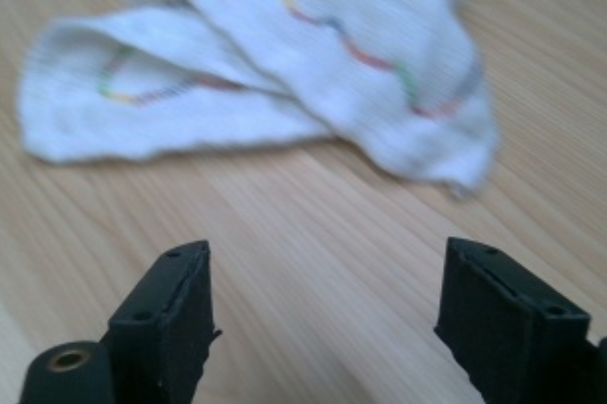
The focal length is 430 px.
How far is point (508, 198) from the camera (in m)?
0.172
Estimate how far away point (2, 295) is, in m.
0.131
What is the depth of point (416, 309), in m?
0.143
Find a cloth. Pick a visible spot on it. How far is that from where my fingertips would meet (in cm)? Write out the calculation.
Where the fingertips would meet: pixel (325, 271), depth ≈ 11.2 cm
Cloth: pixel (269, 80), depth ≈ 16.4 cm
Forward = object depth - fingertip depth = 16.4 - 11.2 = 5.2 cm
Right of the fingertips ≈ -1.7 cm
Down from the fingertips ≈ -6.9 cm
Straight-line distance = √(forward² + right² + down²) = √(5.2² + (-1.7)² + (-6.9)²) = 8.8 cm
